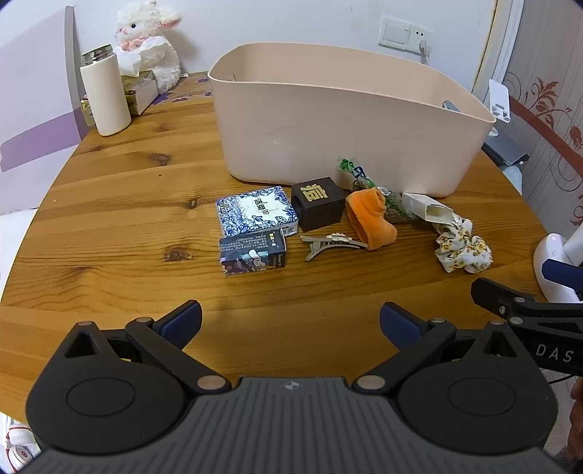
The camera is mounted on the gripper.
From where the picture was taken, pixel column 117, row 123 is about 35.8 cm away.
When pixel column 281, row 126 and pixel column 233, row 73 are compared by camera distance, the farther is pixel column 233, row 73.
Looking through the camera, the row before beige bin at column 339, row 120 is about 20.8 cm away.
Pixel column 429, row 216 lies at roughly 23.0 cm from the camera.
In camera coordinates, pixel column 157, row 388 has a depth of 5.3 cm.
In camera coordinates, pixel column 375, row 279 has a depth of 22.0 cm.
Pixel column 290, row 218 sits 22.9 cm from the camera.
